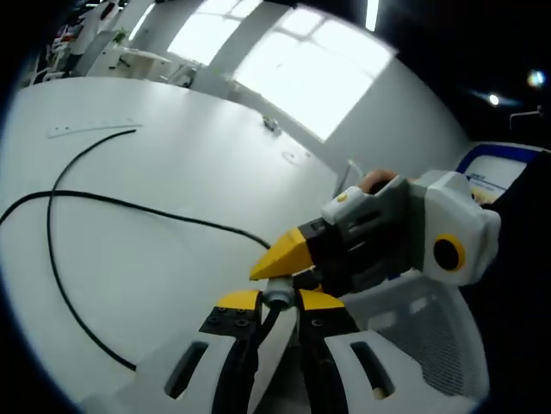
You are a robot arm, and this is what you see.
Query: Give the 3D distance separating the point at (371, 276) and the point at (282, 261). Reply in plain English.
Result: It's about 7 centimetres.
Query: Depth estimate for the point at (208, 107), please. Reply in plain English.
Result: About 83 centimetres from the camera.
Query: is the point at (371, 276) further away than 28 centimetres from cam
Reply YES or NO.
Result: NO.
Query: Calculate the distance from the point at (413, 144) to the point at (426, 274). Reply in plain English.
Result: 233 centimetres
